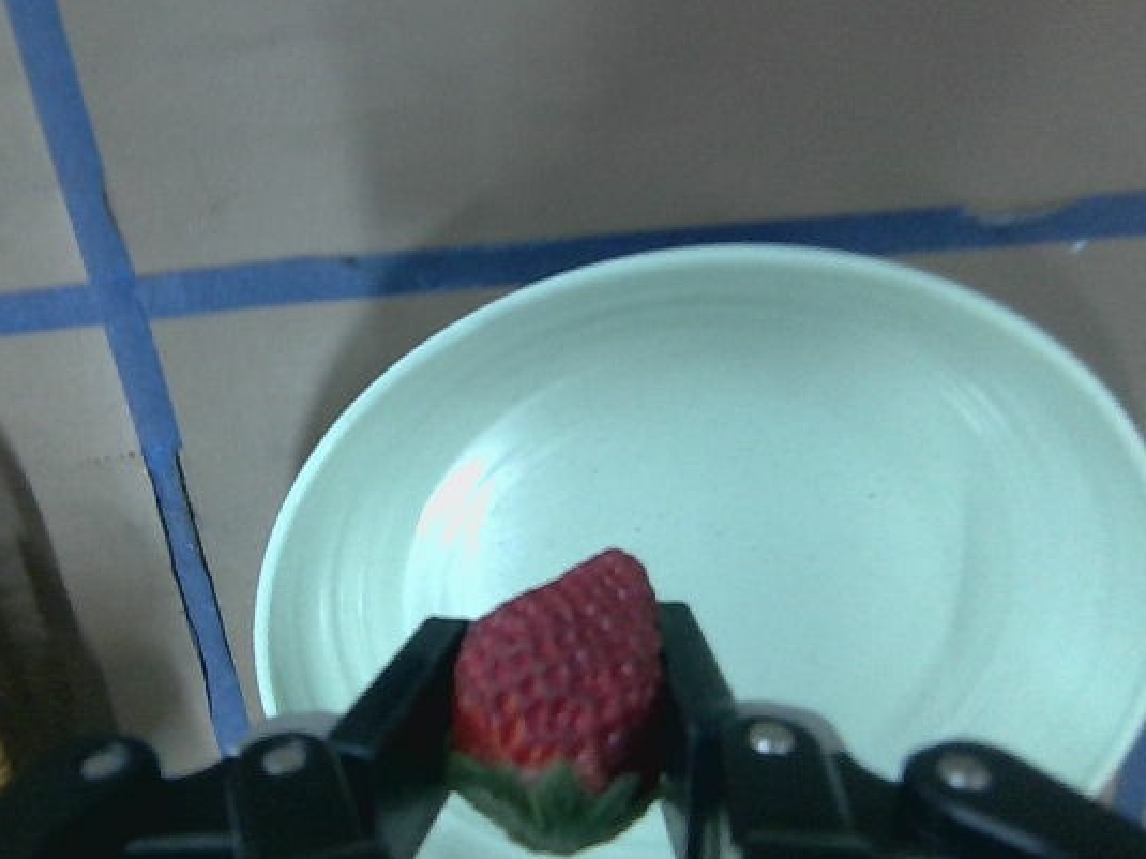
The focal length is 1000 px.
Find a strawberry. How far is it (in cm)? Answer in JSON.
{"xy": [558, 684], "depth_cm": 12.6}
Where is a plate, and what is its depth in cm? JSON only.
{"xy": [849, 459], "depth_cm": 22.3}
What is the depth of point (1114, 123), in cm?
19.5
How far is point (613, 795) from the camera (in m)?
0.125
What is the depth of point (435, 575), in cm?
23.8
